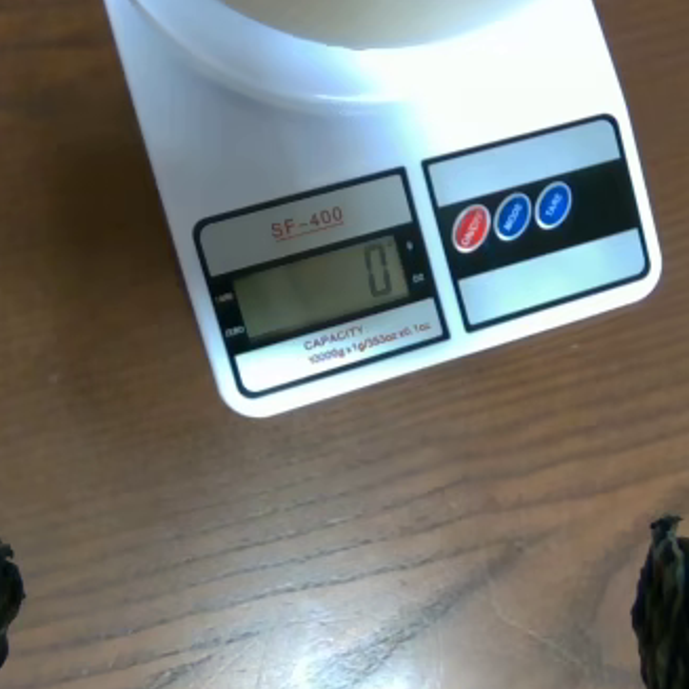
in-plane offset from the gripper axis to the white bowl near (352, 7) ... right: 5 millimetres, up: 71 millimetres
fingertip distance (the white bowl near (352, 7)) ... 111 millimetres
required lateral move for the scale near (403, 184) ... right
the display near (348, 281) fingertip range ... 125 millimetres
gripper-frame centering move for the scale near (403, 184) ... right: 23 millimetres, up: 21 millimetres
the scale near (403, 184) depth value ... 211 millimetres
